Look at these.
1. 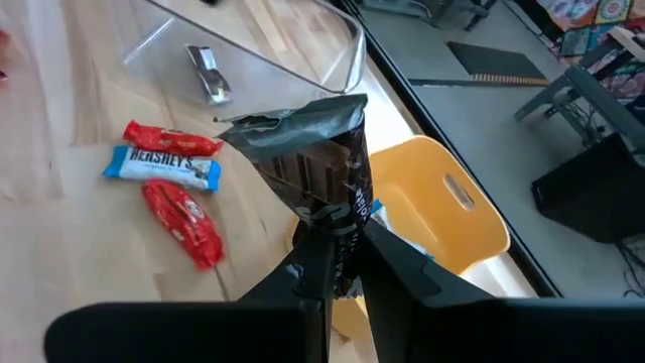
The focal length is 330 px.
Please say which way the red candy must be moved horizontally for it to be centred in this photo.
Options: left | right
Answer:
right
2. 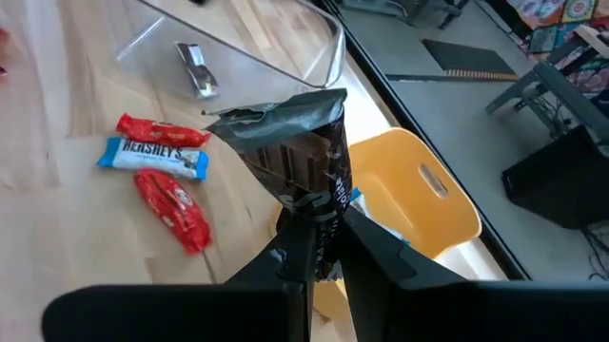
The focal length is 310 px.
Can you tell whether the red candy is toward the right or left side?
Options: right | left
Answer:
left
